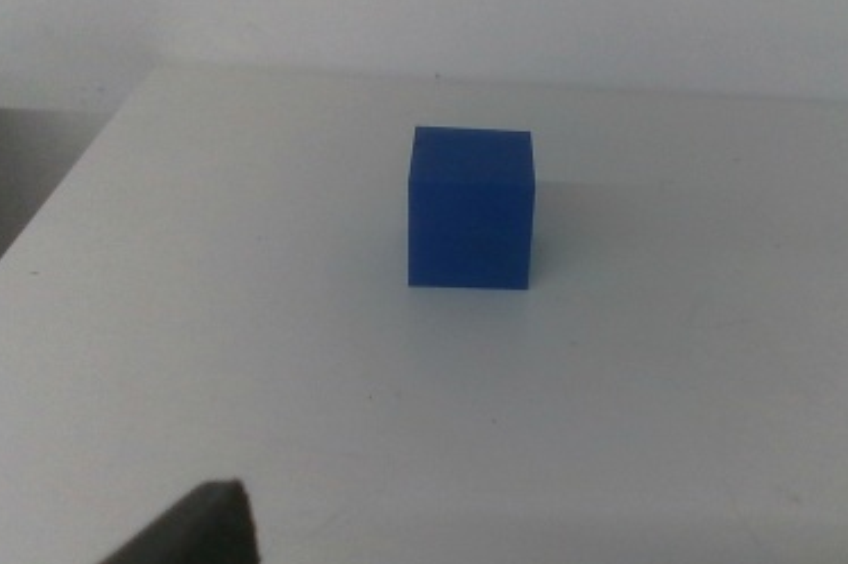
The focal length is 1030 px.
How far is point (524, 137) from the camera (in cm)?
45.0
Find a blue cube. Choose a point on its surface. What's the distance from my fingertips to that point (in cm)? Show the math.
Where the fingertips would meet: at (577, 548), depth: about 11.9 cm
Blue cube: at (472, 211), depth: about 41.3 cm
Ahead = object depth - fingertip depth = 41.3 - 11.9 = 29.4 cm
Right of the fingertips: about -3.2 cm
Down from the fingertips: about -5.9 cm
Total distance = sqrt(ahead^2 + right^2 + down^2) = sqrt(29.4^2 + (-3.2)^2 + (-5.9)^2) = 30.2 cm
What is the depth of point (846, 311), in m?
0.441
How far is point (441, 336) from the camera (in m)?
0.408
